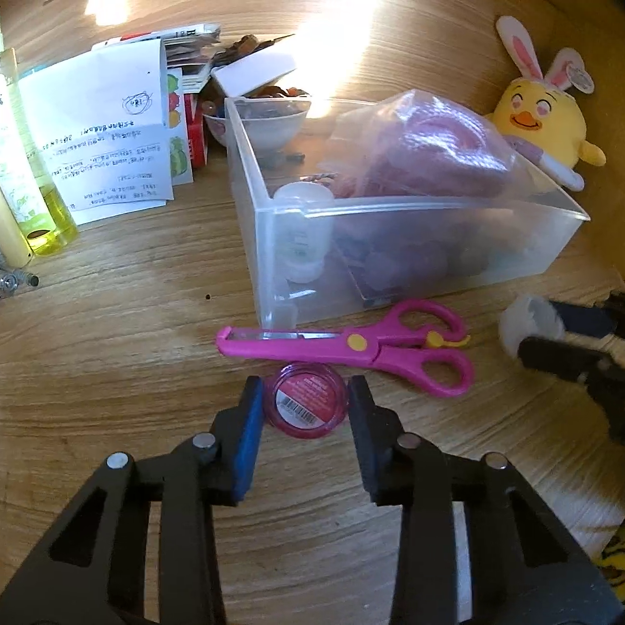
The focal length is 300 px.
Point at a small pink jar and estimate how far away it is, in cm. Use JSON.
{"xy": [306, 407], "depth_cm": 11.7}
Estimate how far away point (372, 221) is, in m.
0.099
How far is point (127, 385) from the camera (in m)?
0.121
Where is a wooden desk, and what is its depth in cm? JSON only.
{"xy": [115, 337], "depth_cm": 13.6}
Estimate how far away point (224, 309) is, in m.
0.154
